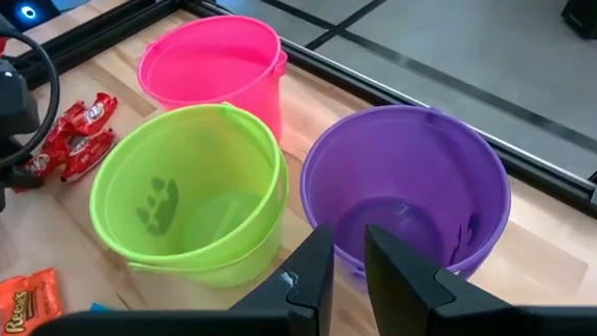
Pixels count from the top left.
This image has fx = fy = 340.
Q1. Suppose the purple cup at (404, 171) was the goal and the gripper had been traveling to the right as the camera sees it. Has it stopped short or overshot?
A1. Stopped short.

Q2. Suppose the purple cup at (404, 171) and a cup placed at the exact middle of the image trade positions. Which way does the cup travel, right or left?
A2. Right.

